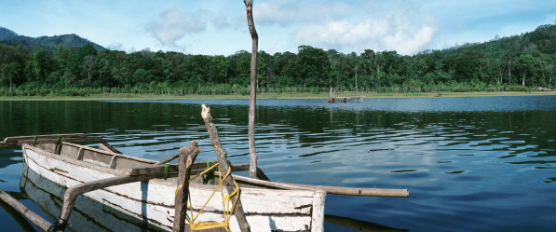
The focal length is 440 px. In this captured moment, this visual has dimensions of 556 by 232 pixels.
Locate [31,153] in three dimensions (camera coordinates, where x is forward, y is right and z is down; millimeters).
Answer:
(11411, -6744, 1030)

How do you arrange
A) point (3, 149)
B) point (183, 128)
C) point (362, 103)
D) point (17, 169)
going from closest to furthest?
1. point (17, 169)
2. point (3, 149)
3. point (183, 128)
4. point (362, 103)

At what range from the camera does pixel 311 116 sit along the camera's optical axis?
36.8 m

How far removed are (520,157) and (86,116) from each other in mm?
32370

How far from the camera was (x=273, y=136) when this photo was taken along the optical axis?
74.9ft

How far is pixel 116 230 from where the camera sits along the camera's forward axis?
809 cm

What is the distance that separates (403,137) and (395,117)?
13.7 meters

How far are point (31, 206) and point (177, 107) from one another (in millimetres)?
41079

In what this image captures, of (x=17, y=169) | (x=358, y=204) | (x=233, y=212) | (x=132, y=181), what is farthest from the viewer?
(x=17, y=169)

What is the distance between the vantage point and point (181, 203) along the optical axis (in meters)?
5.58

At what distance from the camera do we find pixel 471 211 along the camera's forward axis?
951 centimetres

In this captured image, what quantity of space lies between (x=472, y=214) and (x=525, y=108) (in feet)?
139

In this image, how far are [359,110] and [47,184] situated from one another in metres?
38.0

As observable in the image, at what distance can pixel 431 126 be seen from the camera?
2876cm

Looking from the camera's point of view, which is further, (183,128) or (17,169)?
(183,128)

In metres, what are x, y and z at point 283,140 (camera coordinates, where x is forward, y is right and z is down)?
(21.32, 0.20, 1.14)

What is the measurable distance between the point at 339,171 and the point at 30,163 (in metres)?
8.96

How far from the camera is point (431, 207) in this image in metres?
9.82

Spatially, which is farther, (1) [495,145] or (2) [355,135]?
(2) [355,135]

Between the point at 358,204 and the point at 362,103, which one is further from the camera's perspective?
the point at 362,103

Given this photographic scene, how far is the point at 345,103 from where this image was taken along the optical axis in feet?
195

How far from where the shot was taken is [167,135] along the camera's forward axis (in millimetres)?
22827

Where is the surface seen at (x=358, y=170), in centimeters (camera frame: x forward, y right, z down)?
(1383, 237, 165)
